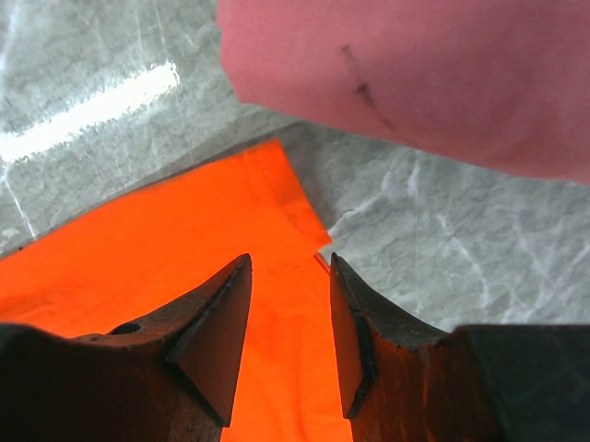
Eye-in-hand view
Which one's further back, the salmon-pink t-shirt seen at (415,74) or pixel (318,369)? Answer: The more distant is pixel (318,369).
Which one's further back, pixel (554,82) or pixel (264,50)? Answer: The more distant is pixel (264,50).
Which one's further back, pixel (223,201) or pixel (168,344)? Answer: The more distant is pixel (223,201).
